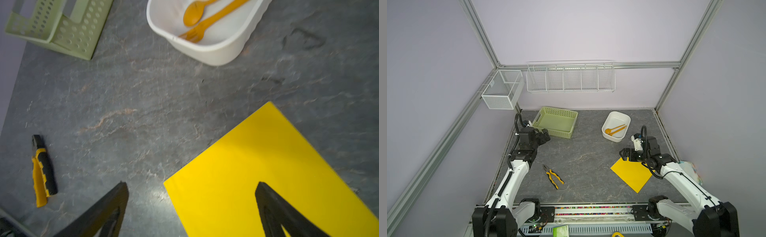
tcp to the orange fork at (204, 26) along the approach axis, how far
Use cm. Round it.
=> Approximately 21 cm.
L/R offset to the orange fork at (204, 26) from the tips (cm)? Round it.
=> About 3 cm right.
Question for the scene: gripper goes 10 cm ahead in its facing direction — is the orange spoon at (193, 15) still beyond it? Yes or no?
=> yes
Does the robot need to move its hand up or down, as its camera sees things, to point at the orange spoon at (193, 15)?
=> The answer is up.
